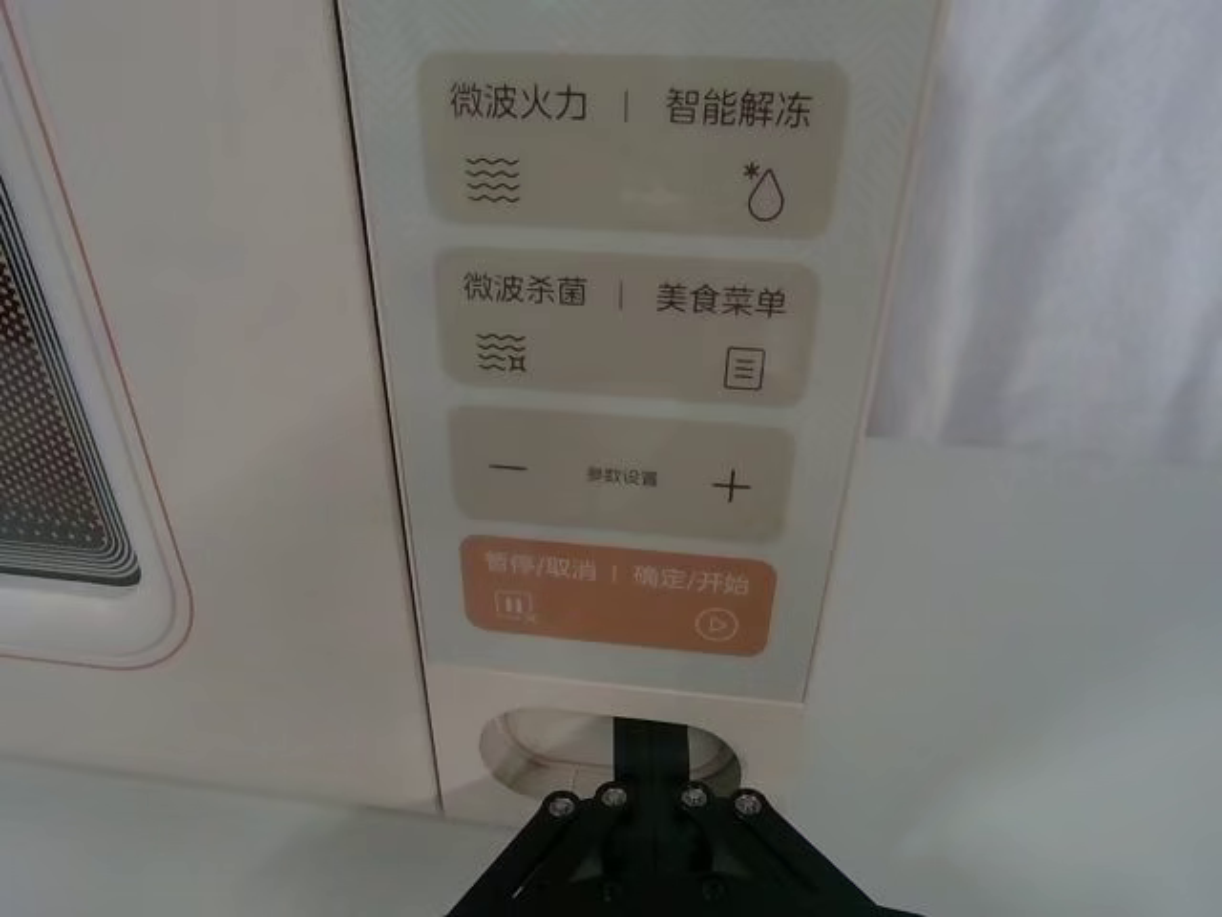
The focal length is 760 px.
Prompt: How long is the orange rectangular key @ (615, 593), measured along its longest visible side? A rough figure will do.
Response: 59 millimetres.

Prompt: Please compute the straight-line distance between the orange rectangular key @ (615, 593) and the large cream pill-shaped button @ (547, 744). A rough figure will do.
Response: 51 millimetres.

